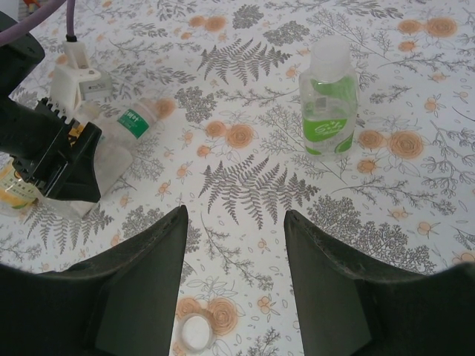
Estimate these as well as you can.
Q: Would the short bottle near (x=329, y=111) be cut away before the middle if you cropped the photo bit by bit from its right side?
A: yes
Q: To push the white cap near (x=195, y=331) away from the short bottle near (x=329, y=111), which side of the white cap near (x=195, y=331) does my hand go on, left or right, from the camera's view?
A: right
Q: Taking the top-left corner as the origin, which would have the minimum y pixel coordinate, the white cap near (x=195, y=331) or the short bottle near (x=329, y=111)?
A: the short bottle
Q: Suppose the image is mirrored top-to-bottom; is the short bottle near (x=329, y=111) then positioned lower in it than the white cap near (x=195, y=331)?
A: yes
